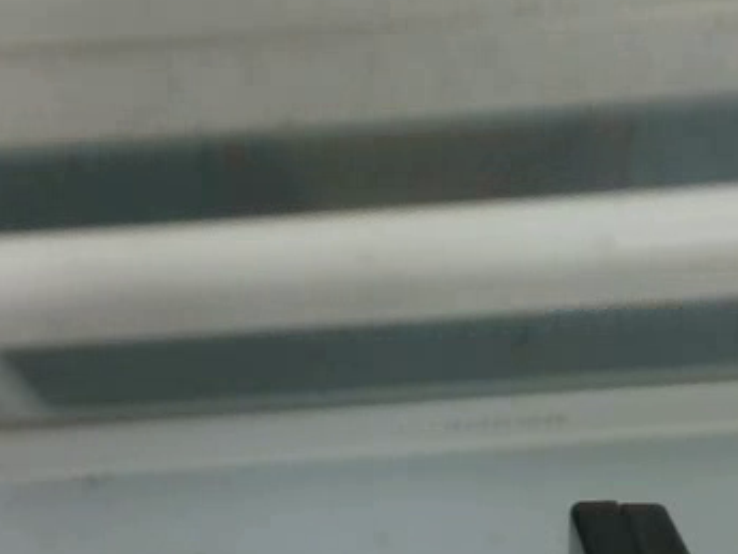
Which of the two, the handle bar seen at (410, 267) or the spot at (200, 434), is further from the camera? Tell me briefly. The more distant is the spot at (200, 434).
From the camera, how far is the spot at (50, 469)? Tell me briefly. Maybe 0.466 m.
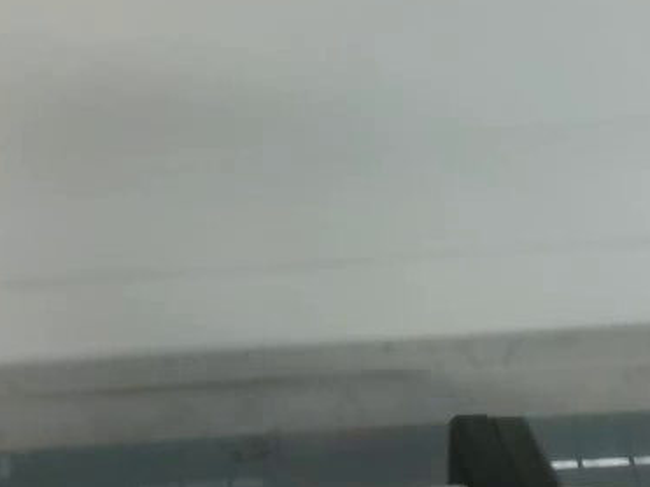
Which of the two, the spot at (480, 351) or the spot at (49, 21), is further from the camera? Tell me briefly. The more distant is the spot at (49, 21).
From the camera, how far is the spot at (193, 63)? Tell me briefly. Maybe 0.284 m.
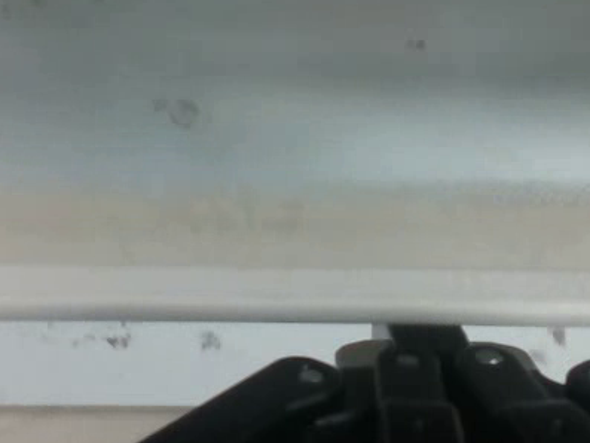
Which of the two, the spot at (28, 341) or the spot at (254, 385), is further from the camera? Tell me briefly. The more distant is the spot at (28, 341).
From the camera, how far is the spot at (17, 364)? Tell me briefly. Maybe 0.330 m.
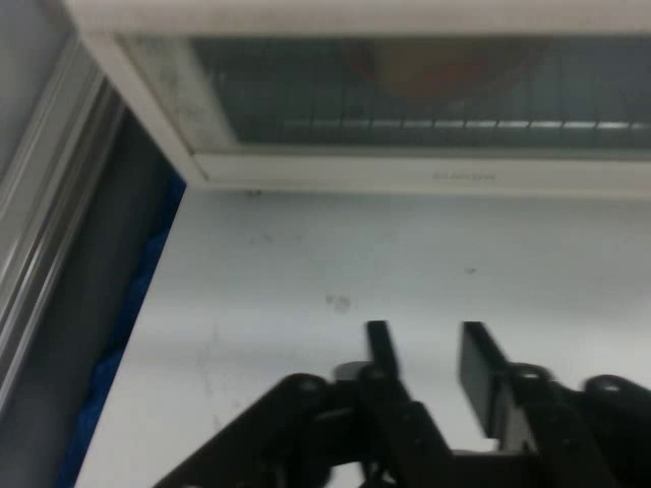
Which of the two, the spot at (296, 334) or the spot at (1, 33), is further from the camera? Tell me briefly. The more distant is the spot at (1, 33).
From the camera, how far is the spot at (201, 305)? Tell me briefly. Maybe 0.474 m.
